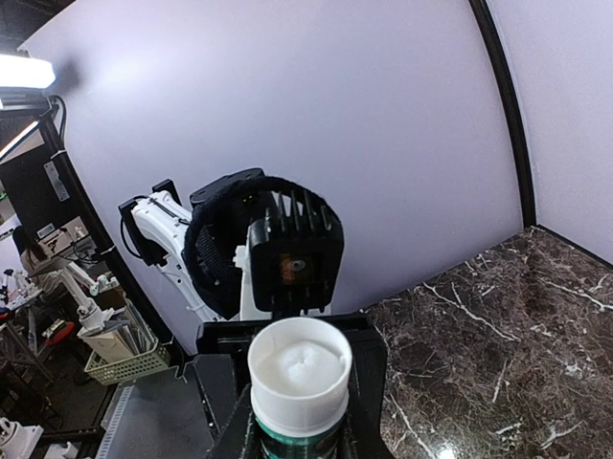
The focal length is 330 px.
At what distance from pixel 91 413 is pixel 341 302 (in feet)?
7.710

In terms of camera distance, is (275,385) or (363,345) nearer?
(275,385)

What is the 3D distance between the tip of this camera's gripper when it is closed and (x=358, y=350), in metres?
0.073

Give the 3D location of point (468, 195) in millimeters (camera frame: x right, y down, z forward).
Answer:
(415, -84, 719)

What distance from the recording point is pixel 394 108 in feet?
2.095

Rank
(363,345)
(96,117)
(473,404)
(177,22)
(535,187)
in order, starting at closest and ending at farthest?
(363,345) → (473,404) → (177,22) → (96,117) → (535,187)

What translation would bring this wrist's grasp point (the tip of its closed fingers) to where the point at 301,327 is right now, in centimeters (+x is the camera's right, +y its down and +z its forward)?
(0.0, -3.0, -2.3)

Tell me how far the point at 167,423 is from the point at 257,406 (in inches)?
28.12

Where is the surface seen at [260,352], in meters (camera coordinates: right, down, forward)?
(-0.008, 0.026, 0.066)

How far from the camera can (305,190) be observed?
13.0 centimetres

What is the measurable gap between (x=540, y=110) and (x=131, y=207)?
83.3 cm

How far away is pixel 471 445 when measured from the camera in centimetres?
34.3

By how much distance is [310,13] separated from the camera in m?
0.561

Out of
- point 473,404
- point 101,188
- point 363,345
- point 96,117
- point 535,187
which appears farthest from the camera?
point 535,187

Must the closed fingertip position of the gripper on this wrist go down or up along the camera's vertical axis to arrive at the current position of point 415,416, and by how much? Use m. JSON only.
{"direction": "down", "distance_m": 0.237}

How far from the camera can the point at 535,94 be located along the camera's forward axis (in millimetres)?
556

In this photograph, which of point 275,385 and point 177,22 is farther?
point 177,22

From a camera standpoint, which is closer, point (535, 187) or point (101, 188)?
point (101, 188)

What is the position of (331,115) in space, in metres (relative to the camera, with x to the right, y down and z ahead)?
(0.069, -0.232, 0.633)

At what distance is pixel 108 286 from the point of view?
3.618 ft

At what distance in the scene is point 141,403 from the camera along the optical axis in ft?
2.254

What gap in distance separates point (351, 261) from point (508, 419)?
475 millimetres

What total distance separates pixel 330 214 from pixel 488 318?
564 millimetres

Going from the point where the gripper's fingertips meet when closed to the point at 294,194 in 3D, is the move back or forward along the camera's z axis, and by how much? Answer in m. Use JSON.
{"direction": "forward", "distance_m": 0.035}

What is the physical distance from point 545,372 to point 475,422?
139mm

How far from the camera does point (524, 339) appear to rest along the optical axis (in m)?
0.450

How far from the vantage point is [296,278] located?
0.137 metres
